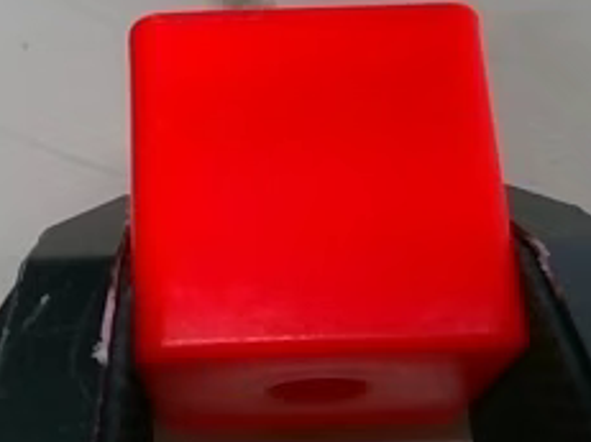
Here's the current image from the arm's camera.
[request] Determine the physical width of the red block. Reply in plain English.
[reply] It's about 28 mm across.
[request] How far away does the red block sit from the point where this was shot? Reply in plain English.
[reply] Its depth is about 75 mm.
